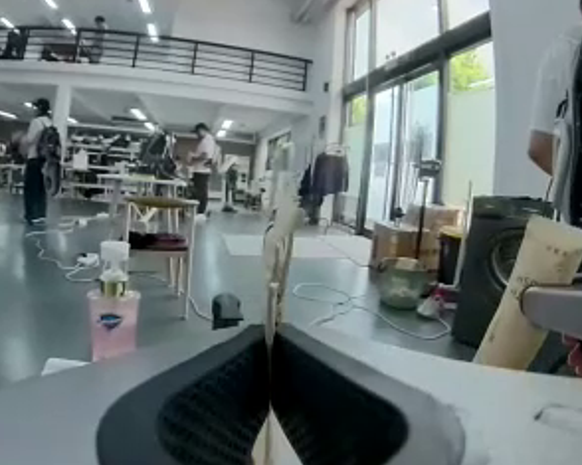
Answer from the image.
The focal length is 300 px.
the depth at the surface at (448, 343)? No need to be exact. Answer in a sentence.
Seen from the camera, the surface at (448, 343) lies at a depth of 167 cm.

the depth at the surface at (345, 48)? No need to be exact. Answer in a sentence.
Seen from the camera, the surface at (345, 48) lies at a depth of 492 cm.

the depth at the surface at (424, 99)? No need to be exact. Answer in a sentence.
Seen from the camera, the surface at (424, 99) lies at a depth of 330 cm.

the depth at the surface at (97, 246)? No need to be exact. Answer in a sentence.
Seen from the camera, the surface at (97, 246) lies at a depth of 257 cm.

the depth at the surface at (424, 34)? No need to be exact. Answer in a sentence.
Seen from the camera, the surface at (424, 34) lies at a depth of 316 cm.

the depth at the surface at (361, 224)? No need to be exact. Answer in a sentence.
Seen from the camera, the surface at (361, 224) lies at a depth of 477 cm.

